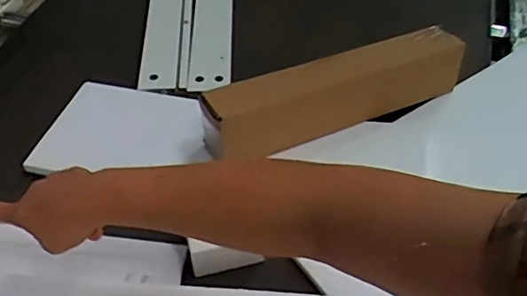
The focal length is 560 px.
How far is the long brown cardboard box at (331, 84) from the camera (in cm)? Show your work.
Endpoints: (204, 133), (463, 58)
Real size ~ 37.7 cm
Size in pixels = sqrt((463 - 204)**2 + (133 - 58)**2) = 270 px
Distance = focal length * real size / size in pixels = 560 * 37.7 / 270 = 78.2 cm
